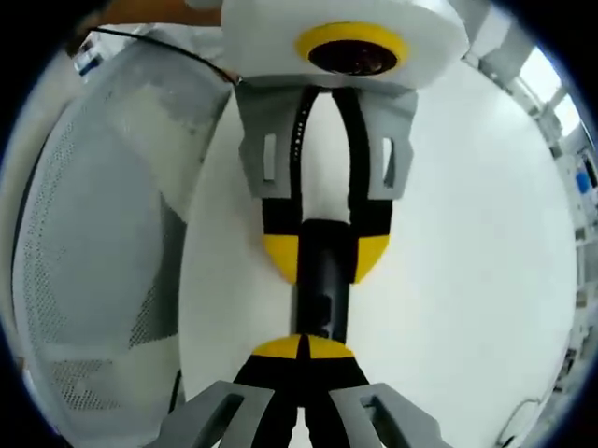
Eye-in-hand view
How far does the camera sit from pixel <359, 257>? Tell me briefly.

From the viewpoint of this photo, pixel <359, 257> is 12.0 centimetres away.

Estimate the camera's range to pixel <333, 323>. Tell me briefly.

Along the camera's viewing axis, pixel <333, 323> is 12.8 centimetres out.

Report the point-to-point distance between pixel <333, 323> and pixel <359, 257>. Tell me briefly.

The actual distance between pixel <333, 323> and pixel <359, 257> is close to 5.0 centimetres.

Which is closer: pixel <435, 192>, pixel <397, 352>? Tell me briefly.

Between pixel <435, 192> and pixel <397, 352>, the one more in the foreground is pixel <397, 352>.

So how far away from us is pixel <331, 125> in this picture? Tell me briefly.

The depth of pixel <331, 125> is 18.1 centimetres.

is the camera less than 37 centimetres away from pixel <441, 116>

yes

